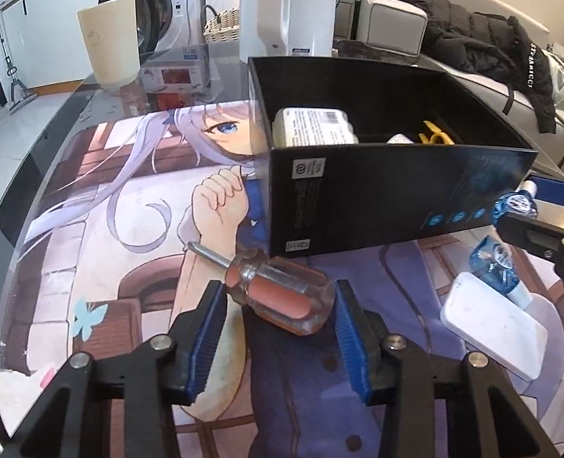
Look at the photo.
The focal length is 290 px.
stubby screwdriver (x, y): (281, 292)
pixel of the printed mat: (94, 229)
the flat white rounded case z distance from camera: 0.120m
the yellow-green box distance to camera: not in this picture
